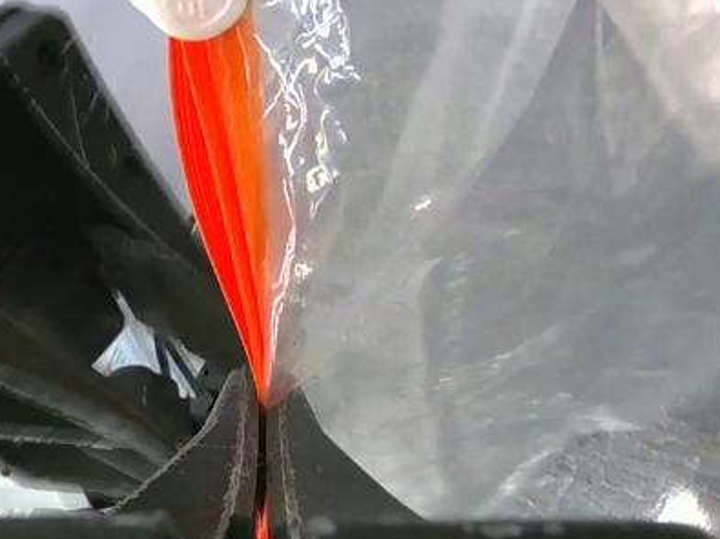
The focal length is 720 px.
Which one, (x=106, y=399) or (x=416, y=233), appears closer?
(x=106, y=399)

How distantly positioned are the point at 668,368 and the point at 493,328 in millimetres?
93

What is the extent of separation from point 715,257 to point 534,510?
15.4 centimetres

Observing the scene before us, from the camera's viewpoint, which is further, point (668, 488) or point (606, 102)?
point (606, 102)

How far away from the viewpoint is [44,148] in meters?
0.175

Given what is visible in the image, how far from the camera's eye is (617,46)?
40.4 centimetres

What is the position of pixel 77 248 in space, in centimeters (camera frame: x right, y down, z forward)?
(-8.0, -0.6, 19.4)

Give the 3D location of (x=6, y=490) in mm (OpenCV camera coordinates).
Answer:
(-210, 132, 397)

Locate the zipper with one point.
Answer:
(225,181)

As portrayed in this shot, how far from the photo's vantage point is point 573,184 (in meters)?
0.407

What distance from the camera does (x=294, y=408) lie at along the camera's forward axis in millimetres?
117

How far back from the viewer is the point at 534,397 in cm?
39.2

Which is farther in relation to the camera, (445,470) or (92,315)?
(445,470)

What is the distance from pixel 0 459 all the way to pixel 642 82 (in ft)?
1.173

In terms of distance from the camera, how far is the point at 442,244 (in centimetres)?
43.6

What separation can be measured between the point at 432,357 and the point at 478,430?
1.96 inches

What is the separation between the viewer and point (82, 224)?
0.191 meters

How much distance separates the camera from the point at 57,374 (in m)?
0.153
